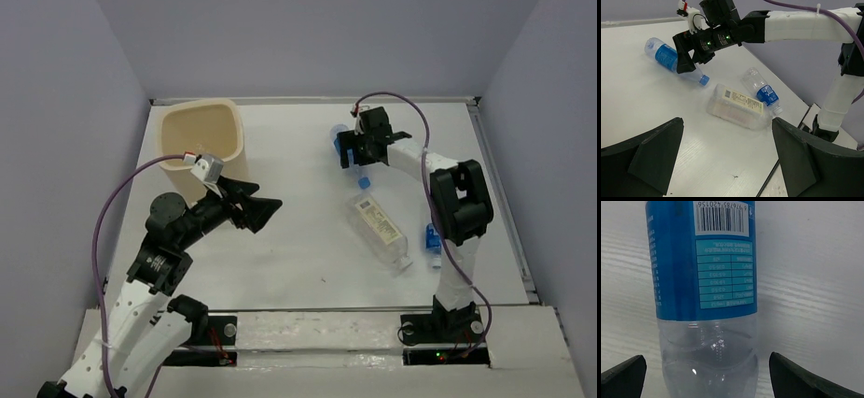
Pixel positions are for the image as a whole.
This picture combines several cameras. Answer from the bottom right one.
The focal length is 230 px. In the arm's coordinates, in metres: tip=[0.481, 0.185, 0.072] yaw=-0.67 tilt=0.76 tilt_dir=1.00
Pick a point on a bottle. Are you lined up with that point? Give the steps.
Bottle: at (702, 304)
Spot straight below the gripper: (707, 358)
Gap right in the image ≈ 0.003 m
Gap up in the image ≈ 0.035 m
Image right, in the arm's axes = (cos(yaw), sin(yaw)) = (cos(-0.67), sin(-0.67)) = (0.784, -0.621)
Image up, in the arm's axes = (-sin(yaw), cos(yaw)) = (0.621, 0.784)
Move = gap right · image right + gap up · image up = 0.003 · (0.784, -0.621) + 0.035 · (0.621, 0.784) = (0.024, 0.026) m
Target = tip + move = (0.481, 0.185) + (0.024, 0.026) = (0.505, 0.211) m
Length of the move = √(0.024² + 0.026²) = 0.035 m
Lined up (within 0.02 m)? 0.035 ≥ 0.02, so no
